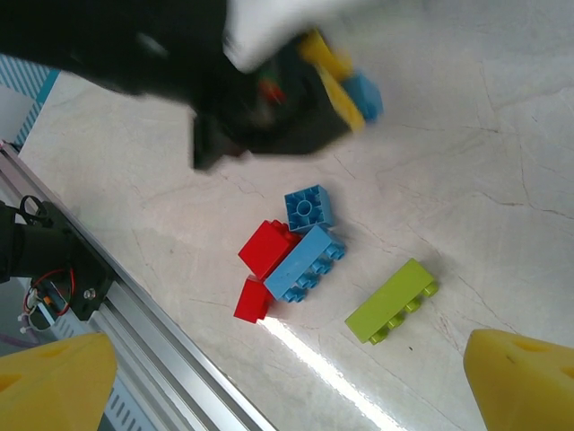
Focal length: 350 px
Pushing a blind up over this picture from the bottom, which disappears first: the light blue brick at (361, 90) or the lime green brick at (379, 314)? The lime green brick.
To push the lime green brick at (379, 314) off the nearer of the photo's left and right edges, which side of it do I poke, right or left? Left.
